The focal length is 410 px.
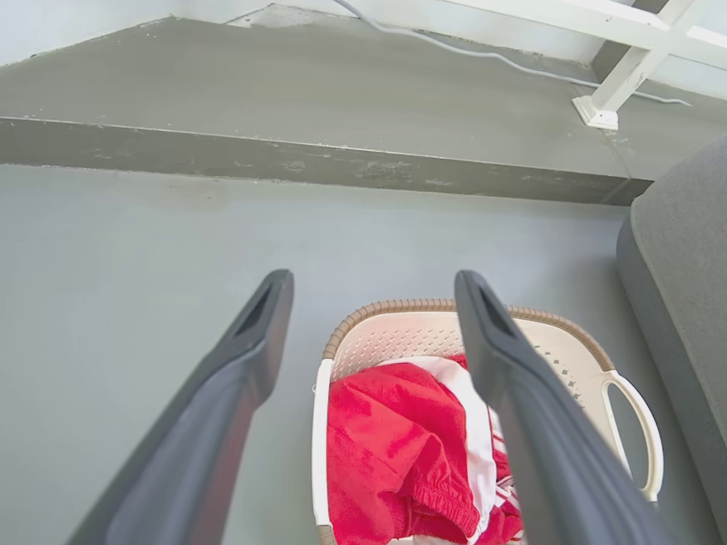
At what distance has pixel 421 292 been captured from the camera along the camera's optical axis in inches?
20.81

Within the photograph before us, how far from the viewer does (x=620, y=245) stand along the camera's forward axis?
577 mm

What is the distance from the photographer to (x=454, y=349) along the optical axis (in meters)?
0.45

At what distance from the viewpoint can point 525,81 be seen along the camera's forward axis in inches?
28.73

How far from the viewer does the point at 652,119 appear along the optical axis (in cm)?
78.6

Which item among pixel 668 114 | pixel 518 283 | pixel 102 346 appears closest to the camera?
pixel 102 346

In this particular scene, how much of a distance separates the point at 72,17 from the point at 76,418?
477 mm

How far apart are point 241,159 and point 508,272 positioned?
0.40 meters

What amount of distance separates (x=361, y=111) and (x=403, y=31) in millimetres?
249

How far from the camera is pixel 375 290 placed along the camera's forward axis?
514mm

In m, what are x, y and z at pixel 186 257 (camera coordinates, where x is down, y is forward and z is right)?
(-0.018, 0.473, -0.208)

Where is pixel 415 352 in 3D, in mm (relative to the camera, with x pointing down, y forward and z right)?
(86, 443, 57)

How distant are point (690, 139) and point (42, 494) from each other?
44.63 inches

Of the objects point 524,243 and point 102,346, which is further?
point 524,243

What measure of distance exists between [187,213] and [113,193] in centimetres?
9.3

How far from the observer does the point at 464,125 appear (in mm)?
613

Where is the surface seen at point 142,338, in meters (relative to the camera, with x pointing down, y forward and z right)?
(0.068, 0.417, -0.229)

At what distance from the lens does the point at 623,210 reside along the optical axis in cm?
71.9

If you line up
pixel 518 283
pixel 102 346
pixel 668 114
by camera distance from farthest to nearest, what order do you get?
1. pixel 668 114
2. pixel 518 283
3. pixel 102 346

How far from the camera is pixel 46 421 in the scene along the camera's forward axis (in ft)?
1.19

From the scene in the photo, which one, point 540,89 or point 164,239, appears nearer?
point 164,239

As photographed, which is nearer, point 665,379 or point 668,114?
point 665,379

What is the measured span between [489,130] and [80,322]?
23.55 inches
